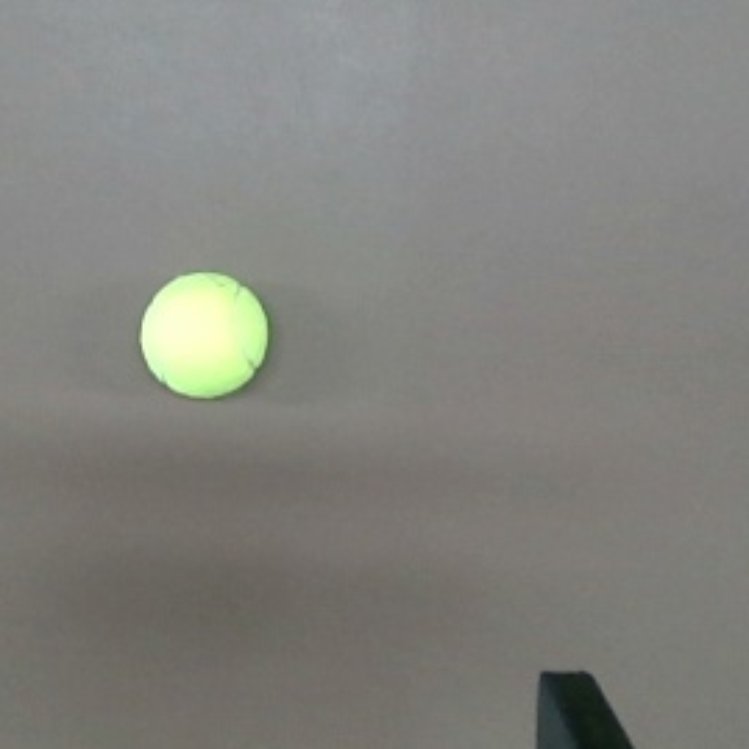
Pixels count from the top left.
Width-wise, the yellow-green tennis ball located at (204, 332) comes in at 6.5 cm.
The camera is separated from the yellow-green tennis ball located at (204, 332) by 55.1 cm.
